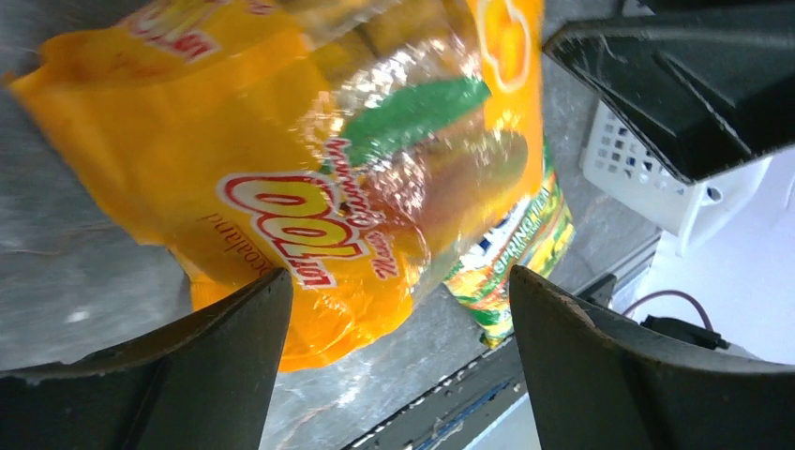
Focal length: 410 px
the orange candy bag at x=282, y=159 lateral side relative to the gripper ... left
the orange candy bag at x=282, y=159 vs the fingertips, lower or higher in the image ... higher
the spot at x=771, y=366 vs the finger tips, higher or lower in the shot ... lower
